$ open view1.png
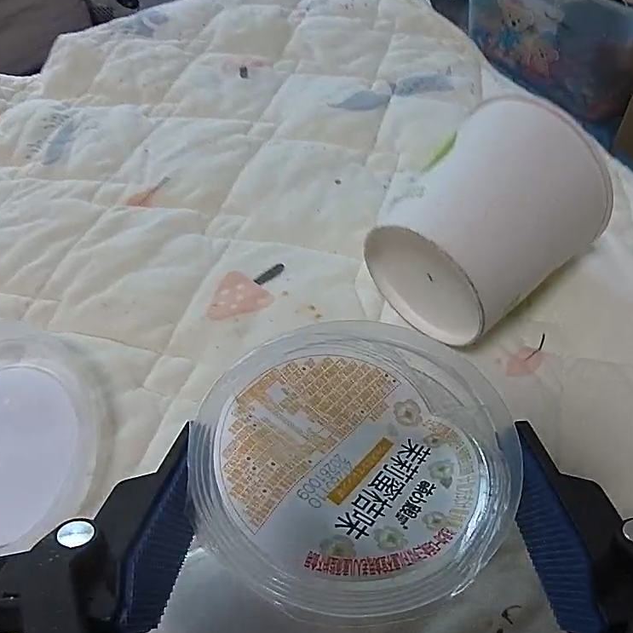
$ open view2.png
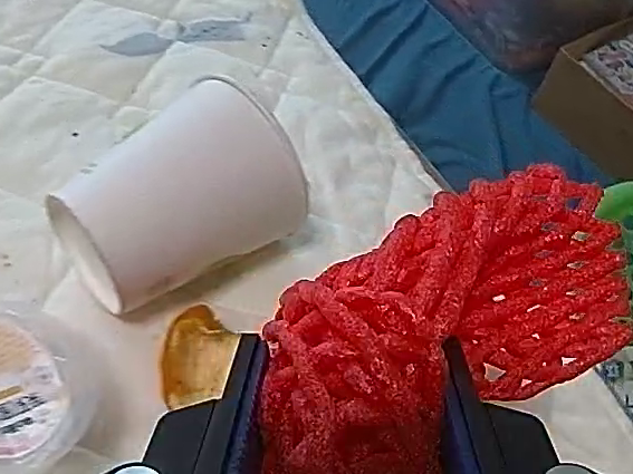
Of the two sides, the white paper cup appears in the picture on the left.
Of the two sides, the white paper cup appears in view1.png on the right.
